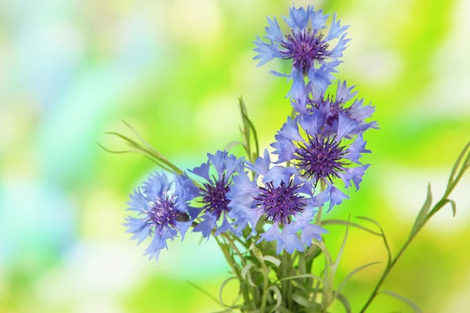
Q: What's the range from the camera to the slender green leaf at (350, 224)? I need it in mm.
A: 352
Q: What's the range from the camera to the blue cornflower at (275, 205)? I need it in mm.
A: 311
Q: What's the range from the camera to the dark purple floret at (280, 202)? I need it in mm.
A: 311
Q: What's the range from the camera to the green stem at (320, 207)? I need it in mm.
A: 321
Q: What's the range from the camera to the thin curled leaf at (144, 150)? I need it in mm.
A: 347
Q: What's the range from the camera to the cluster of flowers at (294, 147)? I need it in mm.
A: 308
